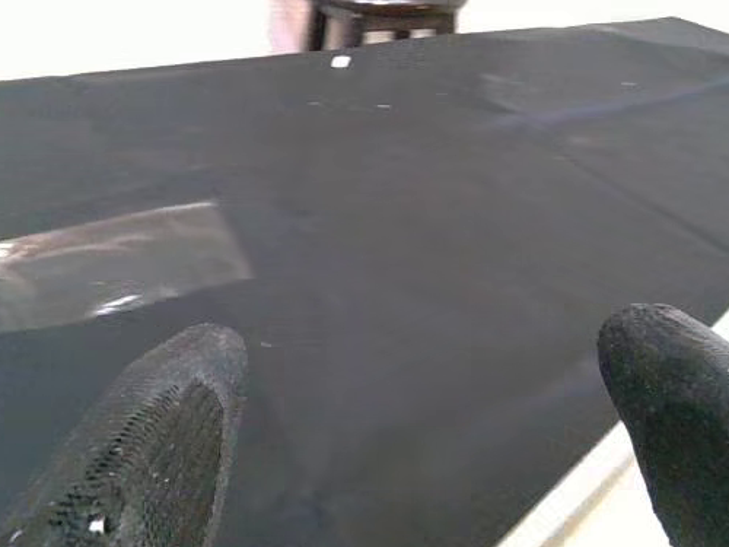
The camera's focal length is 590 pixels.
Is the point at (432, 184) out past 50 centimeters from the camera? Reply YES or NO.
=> NO
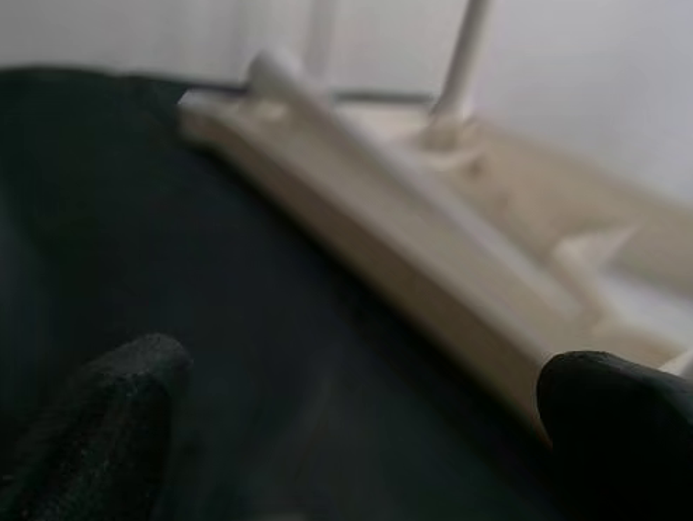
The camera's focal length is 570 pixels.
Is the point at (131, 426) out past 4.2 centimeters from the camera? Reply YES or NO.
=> YES
